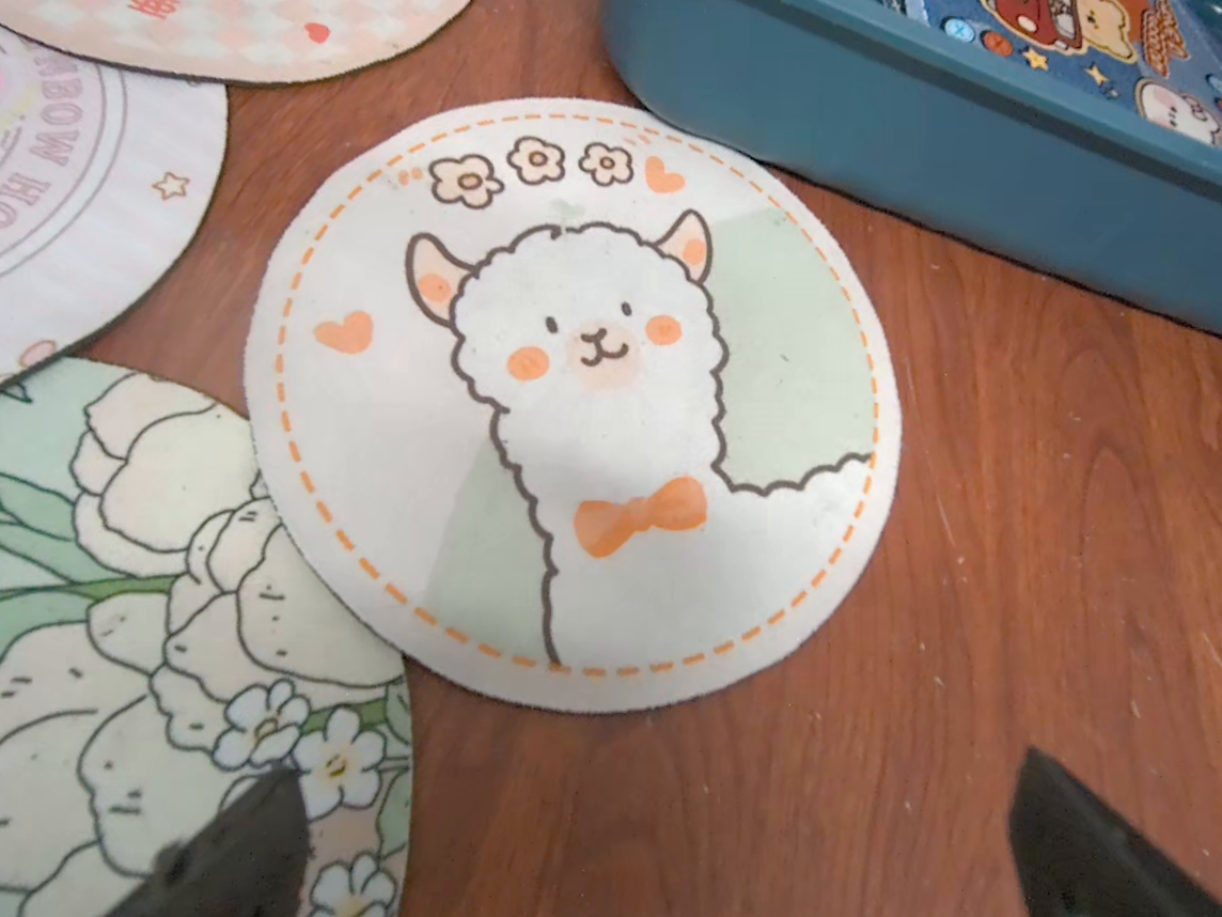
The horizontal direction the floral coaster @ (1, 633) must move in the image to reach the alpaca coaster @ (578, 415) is right.
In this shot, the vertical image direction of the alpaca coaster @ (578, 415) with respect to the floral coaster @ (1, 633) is up.
